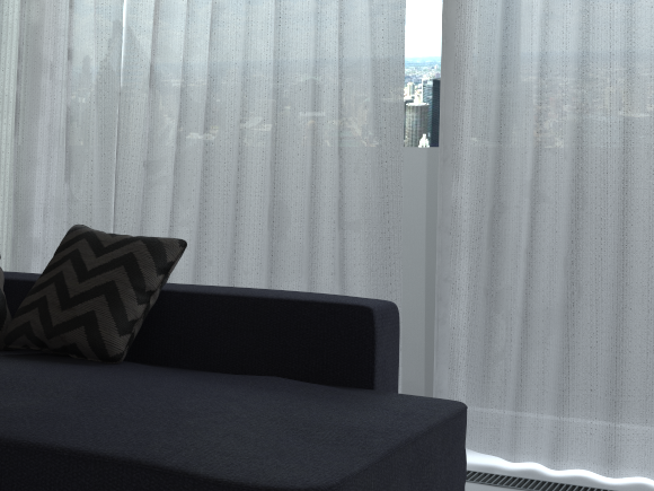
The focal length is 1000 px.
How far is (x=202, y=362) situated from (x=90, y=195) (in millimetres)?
1233

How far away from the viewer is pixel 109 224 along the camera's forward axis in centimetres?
364

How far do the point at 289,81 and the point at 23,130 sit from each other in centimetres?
113

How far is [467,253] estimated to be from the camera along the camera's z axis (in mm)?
3025

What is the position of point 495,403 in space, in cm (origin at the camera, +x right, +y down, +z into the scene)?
(50, 46, 299)

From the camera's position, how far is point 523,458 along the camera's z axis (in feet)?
9.72

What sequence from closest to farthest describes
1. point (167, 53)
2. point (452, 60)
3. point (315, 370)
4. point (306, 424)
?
point (306, 424) → point (315, 370) → point (452, 60) → point (167, 53)

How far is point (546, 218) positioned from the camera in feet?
9.58

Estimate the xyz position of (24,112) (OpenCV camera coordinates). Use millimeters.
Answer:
(-1142, -503, 3770)

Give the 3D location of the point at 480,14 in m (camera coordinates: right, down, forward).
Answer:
(0.47, -0.71, 2.98)

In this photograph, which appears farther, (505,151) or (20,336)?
(505,151)

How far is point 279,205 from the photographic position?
3306 mm

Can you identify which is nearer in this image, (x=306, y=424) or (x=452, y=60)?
(x=306, y=424)

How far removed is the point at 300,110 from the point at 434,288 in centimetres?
74

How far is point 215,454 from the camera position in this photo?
5.96 ft

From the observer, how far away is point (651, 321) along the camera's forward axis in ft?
9.25

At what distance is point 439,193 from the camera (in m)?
3.18

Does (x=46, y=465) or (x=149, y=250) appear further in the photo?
(x=149, y=250)

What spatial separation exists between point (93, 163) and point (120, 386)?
162cm

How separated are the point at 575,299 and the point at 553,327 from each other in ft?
0.43

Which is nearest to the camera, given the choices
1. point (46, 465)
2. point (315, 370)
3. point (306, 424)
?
point (46, 465)

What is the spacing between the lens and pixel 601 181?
2.85 meters

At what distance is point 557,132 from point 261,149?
3.39ft
